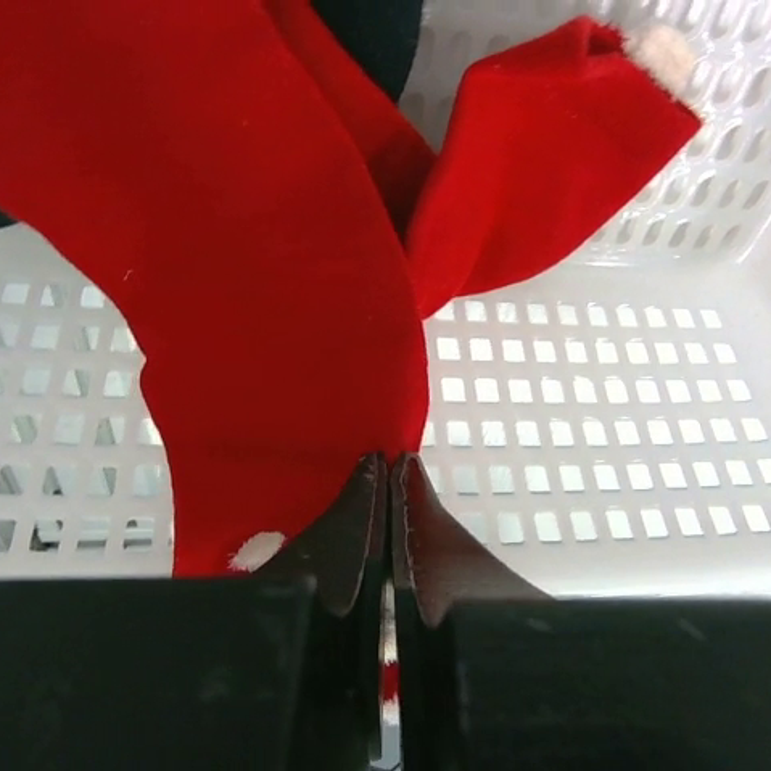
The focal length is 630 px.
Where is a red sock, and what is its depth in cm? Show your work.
Location: (562, 127)
Opposite edges: (411, 261), (629, 61)
Span in pixels = sqrt((629 - 411)^2 + (261 - 61)^2) = 296 px
True span: about 7.0 cm
Depth = focal length * true span / span in pixels = 630 * 7.0 / 296 = 14.9 cm
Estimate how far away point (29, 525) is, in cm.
14.6
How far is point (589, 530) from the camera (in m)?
0.167
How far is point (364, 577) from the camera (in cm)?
7.7
